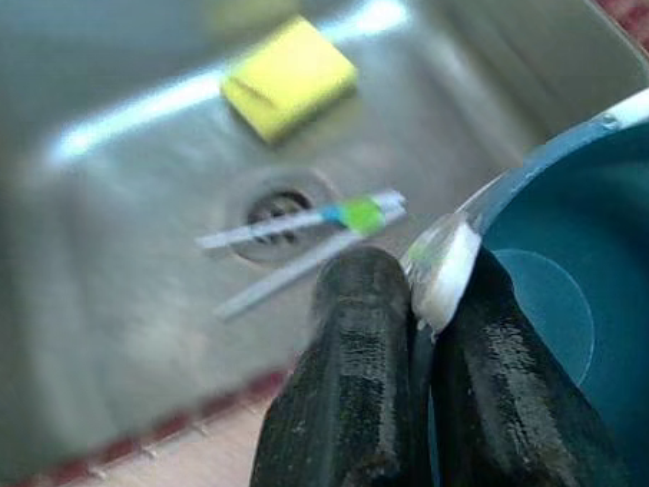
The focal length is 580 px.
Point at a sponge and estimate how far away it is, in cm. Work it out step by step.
Pixel: (297, 72)
Edges: (243, 117), (330, 44)
Span in pixels = sqrt((330 - 243)^2 + (117 - 44)^2) = 114 px
Real span: about 9.1 cm
Depth = focal length * real span / span in pixels = 580 * 9.1 / 114 = 46.3 cm
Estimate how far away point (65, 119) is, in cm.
44.3
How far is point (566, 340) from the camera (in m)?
0.129
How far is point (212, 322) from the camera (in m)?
0.402
